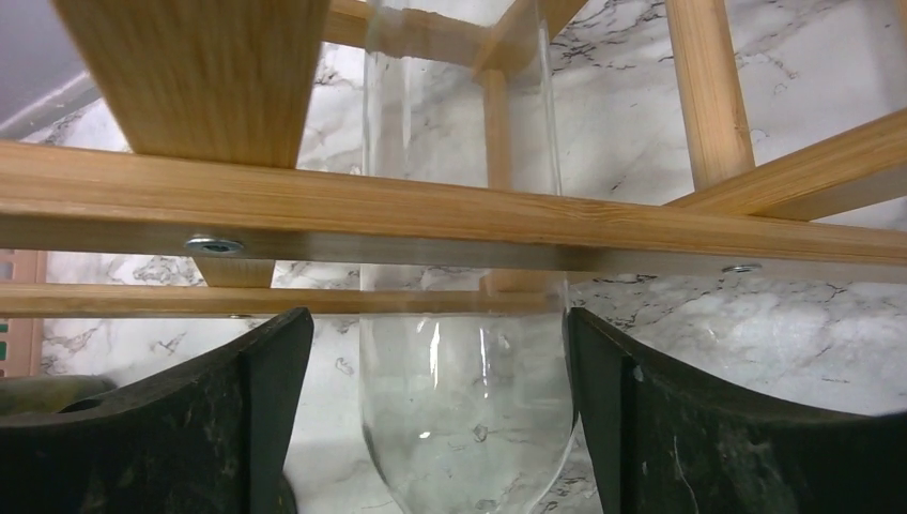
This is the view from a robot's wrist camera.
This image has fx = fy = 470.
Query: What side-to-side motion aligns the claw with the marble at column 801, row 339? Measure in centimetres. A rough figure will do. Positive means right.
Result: 13
